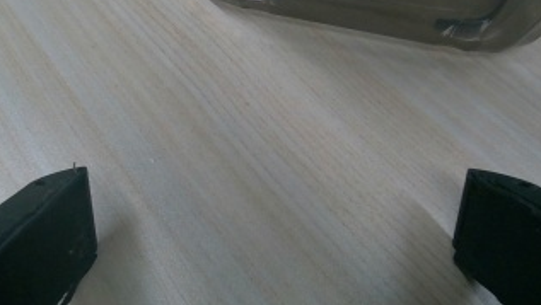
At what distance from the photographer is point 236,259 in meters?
0.096

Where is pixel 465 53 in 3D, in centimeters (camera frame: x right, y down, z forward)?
(6.6, -3.4, 13.2)

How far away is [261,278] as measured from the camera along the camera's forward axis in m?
0.094

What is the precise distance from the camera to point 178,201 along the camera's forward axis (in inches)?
4.00

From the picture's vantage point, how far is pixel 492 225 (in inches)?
3.05

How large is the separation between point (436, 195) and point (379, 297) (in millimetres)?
34

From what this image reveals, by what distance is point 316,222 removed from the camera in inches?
4.01

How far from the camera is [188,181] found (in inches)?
4.12

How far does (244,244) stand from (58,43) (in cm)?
9.5

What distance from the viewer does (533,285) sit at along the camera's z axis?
0.229ft

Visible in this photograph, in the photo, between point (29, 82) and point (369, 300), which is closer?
point (369, 300)

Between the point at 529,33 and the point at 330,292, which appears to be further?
the point at 529,33

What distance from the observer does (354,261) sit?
3.86 inches

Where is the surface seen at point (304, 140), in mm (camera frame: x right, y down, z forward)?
(10, -4, 113)

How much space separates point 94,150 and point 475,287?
11.0 centimetres

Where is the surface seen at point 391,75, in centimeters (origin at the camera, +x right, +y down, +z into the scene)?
(4.0, -2.5, 12.7)

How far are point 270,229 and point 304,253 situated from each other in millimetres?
11

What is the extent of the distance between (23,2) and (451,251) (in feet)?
0.542

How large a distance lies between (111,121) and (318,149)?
6.4 centimetres

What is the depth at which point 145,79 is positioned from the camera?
0.392 feet

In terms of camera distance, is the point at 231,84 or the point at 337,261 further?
the point at 231,84
